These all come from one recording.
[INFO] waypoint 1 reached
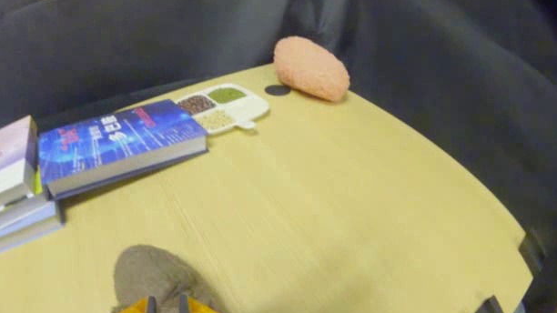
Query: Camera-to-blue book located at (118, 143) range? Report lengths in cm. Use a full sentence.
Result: Along the camera's viewing axis, the blue book located at (118, 143) is 42.0 cm out.
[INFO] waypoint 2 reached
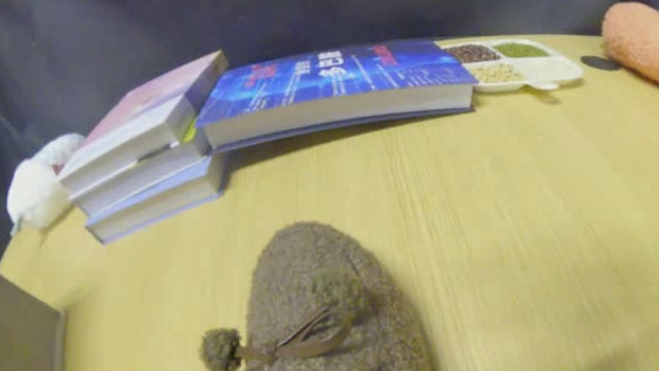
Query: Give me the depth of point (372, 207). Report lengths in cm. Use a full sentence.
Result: From the lens, point (372, 207) is about 30.1 cm away.
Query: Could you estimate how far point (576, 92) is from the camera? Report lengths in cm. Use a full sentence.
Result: In this image, the depth of point (576, 92) is roughly 38.2 cm.
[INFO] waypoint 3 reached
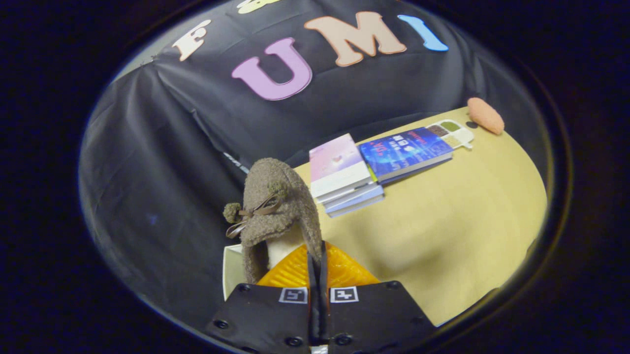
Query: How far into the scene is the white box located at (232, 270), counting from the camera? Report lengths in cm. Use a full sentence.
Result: The distance between the camera and the white box located at (232, 270) comes out to 28.2 cm.
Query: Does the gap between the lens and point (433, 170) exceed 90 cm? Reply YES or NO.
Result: NO.
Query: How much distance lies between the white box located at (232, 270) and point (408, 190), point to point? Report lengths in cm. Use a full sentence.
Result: The distance separating the white box located at (232, 270) and point (408, 190) is roughly 50.9 cm.
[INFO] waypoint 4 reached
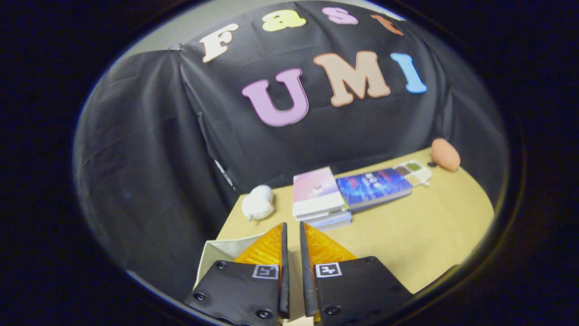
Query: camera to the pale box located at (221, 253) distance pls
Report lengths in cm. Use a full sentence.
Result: From where the picture was taken, the pale box located at (221, 253) is about 31.8 cm away.
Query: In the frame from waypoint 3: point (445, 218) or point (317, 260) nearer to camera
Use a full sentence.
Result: Of point (317, 260) and point (445, 218), the one nearer the lens is point (317, 260).
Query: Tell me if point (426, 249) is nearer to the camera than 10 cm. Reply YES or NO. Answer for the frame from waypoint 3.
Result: NO.
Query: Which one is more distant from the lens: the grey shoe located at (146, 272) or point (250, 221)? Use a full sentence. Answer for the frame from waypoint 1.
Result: Given the grey shoe located at (146, 272) and point (250, 221), the farther one from the lens is point (250, 221).
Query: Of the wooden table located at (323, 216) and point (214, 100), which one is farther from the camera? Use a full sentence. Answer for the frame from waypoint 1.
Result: Measured from the camera, the farther of point (214, 100) and the wooden table located at (323, 216) is point (214, 100).
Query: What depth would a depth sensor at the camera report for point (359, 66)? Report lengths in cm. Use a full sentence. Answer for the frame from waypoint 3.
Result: In camera coordinates, point (359, 66) has a depth of 47.2 cm.
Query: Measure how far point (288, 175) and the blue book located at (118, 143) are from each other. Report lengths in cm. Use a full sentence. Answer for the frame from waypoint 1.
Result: The distance of point (288, 175) from the blue book located at (118, 143) is about 27.1 cm.
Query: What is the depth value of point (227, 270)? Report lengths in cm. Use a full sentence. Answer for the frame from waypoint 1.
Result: The distance between the camera and point (227, 270) comes out to 31.6 cm.
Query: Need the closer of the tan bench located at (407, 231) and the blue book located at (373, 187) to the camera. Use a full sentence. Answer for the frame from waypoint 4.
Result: Between the blue book located at (373, 187) and the tan bench located at (407, 231), the nearer to the camera turns out to be the tan bench.
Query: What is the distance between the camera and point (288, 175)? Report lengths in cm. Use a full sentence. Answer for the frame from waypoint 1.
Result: Point (288, 175) appears at a camera distance of 45.6 cm.
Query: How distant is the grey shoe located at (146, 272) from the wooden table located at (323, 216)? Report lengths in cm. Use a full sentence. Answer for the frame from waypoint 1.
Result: The Euclidean distance from the wooden table located at (323, 216) to the grey shoe located at (146, 272) measures 24.3 cm.
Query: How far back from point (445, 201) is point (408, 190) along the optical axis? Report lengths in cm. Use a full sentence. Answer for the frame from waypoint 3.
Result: The distance from the camera to point (408, 190) exceeds that to point (445, 201) by 8.0 cm.
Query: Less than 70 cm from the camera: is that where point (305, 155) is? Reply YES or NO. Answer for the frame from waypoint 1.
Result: YES.
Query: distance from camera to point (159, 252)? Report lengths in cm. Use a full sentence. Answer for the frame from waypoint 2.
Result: The camera sees point (159, 252) at a depth of 34.7 cm.
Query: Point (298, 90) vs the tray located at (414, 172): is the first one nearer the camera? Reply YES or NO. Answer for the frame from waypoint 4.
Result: NO.
